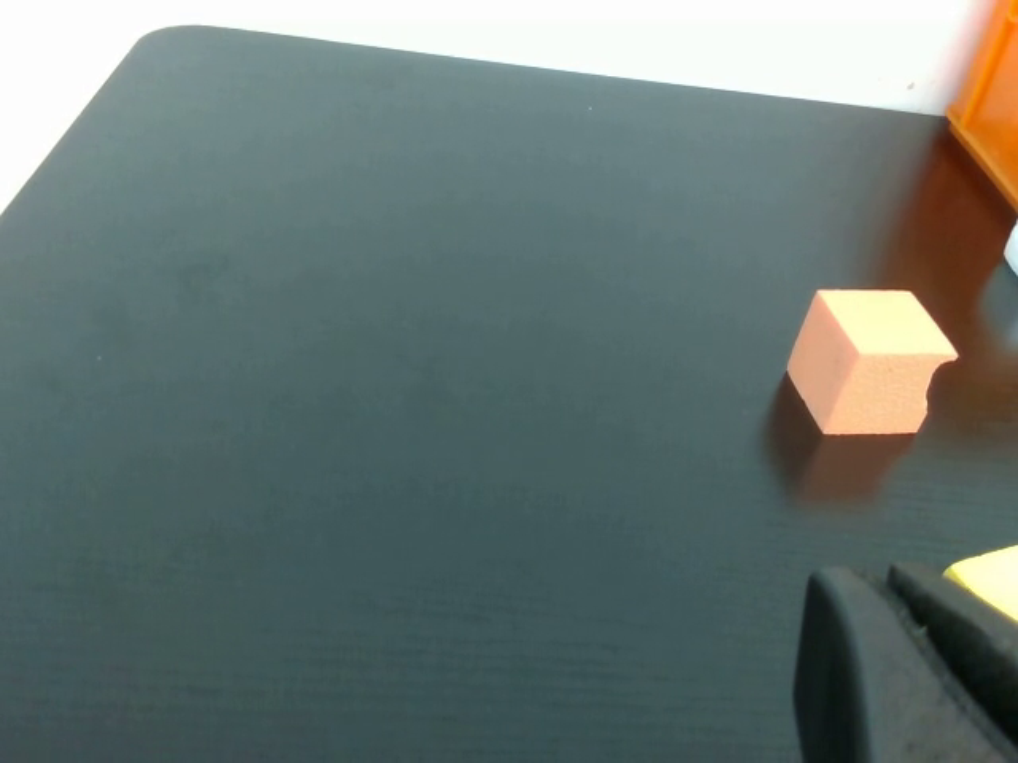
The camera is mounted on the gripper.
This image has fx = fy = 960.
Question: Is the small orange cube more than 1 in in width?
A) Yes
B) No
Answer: A)

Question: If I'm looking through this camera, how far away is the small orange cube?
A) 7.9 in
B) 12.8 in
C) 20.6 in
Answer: B)

